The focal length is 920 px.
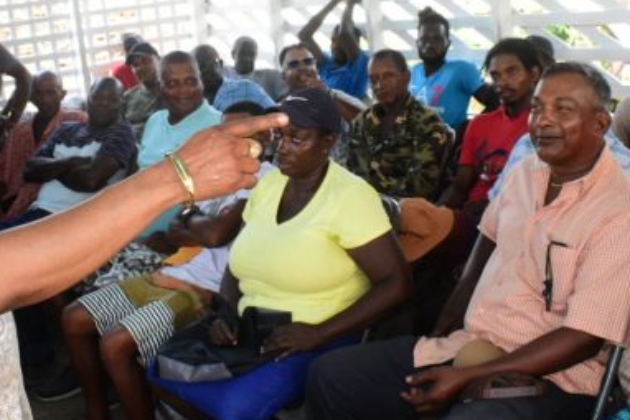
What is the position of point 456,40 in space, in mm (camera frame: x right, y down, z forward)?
(969, -1173, 6363)

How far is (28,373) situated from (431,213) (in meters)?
2.30

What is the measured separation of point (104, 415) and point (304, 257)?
1306 millimetres

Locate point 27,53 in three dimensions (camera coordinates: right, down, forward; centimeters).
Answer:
(-266, -145, 829)

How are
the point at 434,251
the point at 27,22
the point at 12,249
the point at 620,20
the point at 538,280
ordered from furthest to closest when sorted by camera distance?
the point at 27,22, the point at 620,20, the point at 434,251, the point at 538,280, the point at 12,249

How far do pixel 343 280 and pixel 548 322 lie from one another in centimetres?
69

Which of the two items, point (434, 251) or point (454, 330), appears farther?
point (434, 251)

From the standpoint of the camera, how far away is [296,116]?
3.04 metres

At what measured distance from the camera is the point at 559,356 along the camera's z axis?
2553mm

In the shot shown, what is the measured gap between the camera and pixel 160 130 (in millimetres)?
4619

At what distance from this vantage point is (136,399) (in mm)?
3437

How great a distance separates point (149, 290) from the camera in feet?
12.3

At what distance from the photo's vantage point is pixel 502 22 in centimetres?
601

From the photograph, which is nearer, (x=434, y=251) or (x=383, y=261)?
(x=383, y=261)

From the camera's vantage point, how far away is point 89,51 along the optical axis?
341 inches

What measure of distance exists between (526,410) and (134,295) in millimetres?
1776

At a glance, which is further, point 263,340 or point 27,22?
point 27,22

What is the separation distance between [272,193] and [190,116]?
144 cm

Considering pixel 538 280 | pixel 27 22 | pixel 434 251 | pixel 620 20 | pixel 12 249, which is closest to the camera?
pixel 12 249

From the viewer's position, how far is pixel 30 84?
5661mm

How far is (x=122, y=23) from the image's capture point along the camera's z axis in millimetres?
8776

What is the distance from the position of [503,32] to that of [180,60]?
8.02ft

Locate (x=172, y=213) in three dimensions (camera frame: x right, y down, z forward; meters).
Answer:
(-0.66, 0.01, 4.27)
